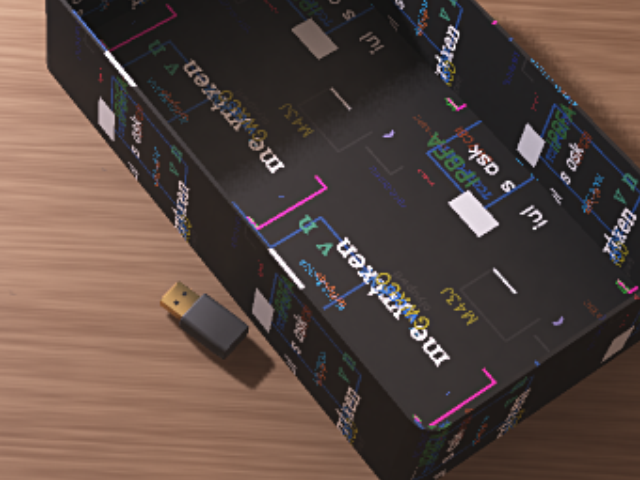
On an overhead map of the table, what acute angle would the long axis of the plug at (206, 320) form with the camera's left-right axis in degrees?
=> About 37 deg
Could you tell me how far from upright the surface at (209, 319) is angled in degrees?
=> About 90 deg
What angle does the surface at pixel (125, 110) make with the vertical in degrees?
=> About 0 deg
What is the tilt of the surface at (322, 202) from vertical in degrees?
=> About 90 deg
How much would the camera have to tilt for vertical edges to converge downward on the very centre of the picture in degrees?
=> About 31 deg
